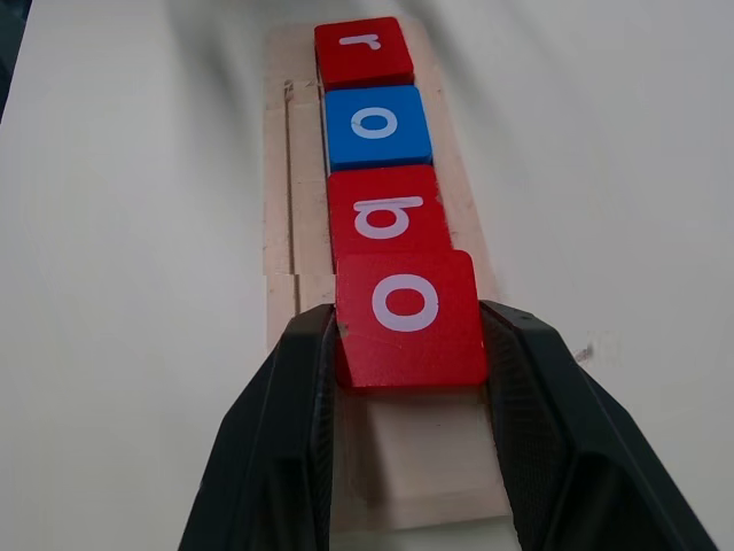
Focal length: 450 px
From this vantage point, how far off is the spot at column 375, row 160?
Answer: The camera is 13.5 cm from the spot at column 375, row 160.
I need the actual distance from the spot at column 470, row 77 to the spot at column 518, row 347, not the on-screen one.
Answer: About 12.4 cm, straight-line.
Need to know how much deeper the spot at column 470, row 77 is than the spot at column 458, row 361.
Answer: It's 7.5 cm deeper.
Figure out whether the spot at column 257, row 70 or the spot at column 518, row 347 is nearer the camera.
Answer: The closer one is the spot at column 518, row 347.
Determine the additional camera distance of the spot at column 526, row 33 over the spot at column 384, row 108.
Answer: Looks like 3.2 cm.
